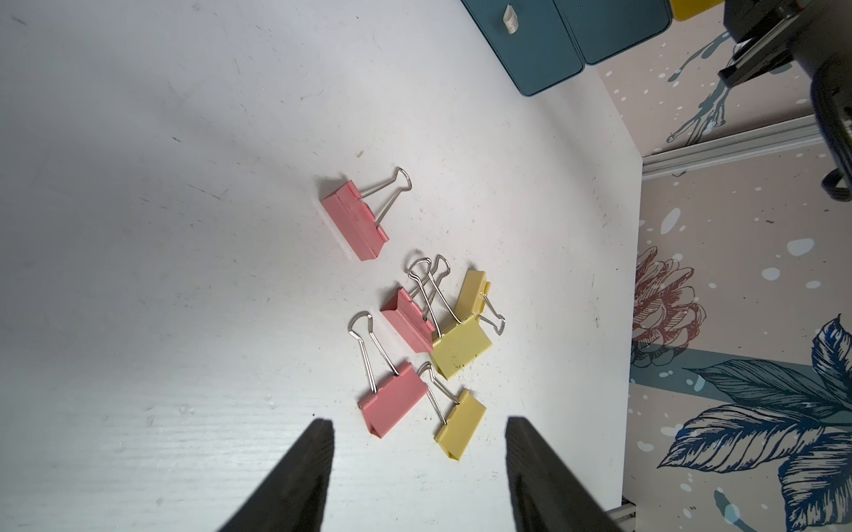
* **the pink clip at (350,213) forward separation from fingertips along the approach axis:** 136 millimetres.
* **up/down move to align with the pink clip at (350,213) (tool frame):** Up: 22 millimetres.
* **the pink clip at (350,213) L/R of the jaws:** Left.
